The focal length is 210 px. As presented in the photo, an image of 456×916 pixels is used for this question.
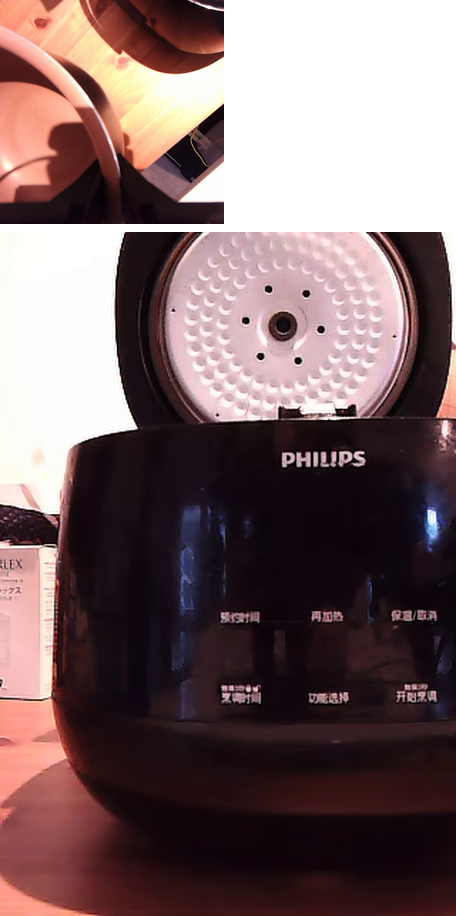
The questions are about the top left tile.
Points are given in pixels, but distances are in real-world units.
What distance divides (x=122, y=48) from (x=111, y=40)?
2.2 centimetres

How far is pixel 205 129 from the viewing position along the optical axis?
3.171ft

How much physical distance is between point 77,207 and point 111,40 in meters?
0.307

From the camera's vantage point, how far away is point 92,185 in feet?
0.300

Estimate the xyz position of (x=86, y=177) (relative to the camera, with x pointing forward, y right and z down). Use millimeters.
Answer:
(98, -12, 31)

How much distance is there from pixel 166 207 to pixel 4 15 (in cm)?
40.3

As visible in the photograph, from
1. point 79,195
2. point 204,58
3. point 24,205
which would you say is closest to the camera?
point 24,205

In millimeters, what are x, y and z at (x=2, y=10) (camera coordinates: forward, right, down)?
(352, -185, -173)

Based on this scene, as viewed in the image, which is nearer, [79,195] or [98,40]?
[79,195]

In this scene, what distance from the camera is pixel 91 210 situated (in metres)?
0.083

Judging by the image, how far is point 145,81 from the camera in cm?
33.8

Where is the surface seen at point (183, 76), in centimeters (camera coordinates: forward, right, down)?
(33.1, 11.0, -5.5)

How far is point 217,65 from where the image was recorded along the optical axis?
32.4cm

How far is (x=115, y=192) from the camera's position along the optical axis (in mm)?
102

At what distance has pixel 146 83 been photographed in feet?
1.111

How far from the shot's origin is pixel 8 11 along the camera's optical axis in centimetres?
35.1

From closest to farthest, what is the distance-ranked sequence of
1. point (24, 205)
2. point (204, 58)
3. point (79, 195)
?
point (24, 205) < point (79, 195) < point (204, 58)

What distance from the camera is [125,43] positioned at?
1.099ft

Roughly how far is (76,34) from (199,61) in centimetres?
19.6

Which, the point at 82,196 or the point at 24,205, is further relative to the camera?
the point at 82,196

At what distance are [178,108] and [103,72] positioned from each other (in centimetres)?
13.2

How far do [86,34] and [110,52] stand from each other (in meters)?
0.047

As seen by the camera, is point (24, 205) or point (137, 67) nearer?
point (24, 205)
